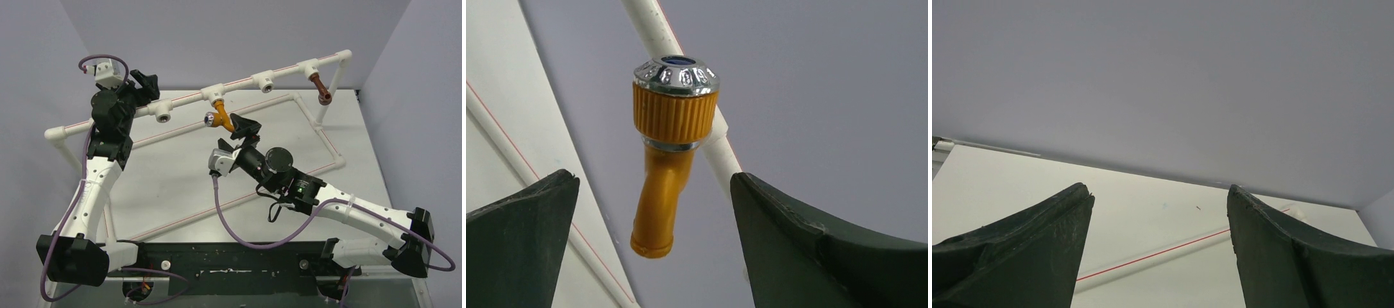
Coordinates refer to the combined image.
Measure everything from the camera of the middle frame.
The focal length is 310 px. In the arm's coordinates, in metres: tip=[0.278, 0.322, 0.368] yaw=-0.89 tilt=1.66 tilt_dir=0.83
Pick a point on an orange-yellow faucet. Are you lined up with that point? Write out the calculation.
Orange-yellow faucet: pixel (667, 177)
Where the gripper would land, going straight down: (653, 174)
Error right in the picture ≈ -0.005 m (measured parallel to the ground, though from here the point appears right of the landing spot)
Error up in the picture ≈ -0.011 m
Picture right, in the arm's axes = (cos(yaw), sin(yaw)) = (cos(-0.89), sin(-0.89)) = (0.629, -0.777)
Picture up, in the arm's axes = (-sin(yaw), cos(yaw)) = (0.777, 0.629)
Move = error right × picture right + error up × picture up = -0.005 × (0.629, -0.777) + (-0.011) × (0.777, 0.629) = (-0.012, -0.003) m
Target = tip + move = (0.278, 0.322) + (-0.012, -0.003) = (0.266, 0.319) m
Length of the move = √((-0.012)² + (-0.003)²) = 0.012 m
Lined up (within 0.02 m)? 0.012 < 0.02, so yes
